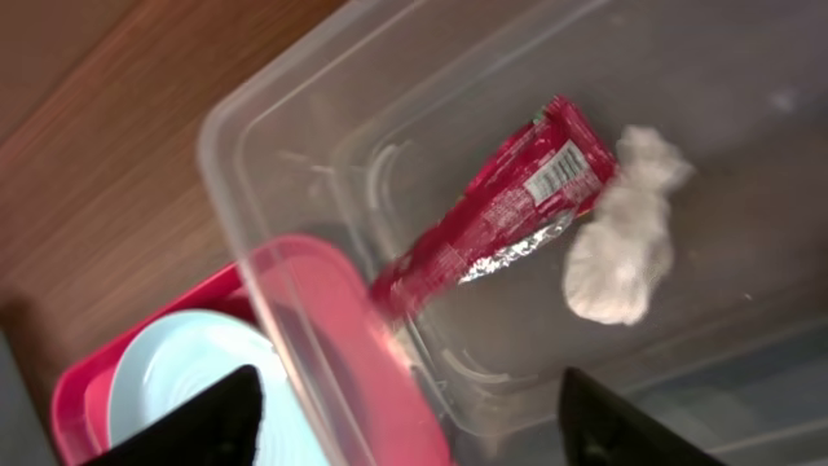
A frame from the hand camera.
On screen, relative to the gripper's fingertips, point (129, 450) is lower.
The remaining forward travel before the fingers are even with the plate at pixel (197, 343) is 15.1 centimetres.
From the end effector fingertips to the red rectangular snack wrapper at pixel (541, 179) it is 13.7 centimetres.
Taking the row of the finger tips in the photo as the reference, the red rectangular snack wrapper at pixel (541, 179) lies above it.
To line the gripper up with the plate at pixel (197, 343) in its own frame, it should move 14.4 centimetres left and 11.3 centimetres down.
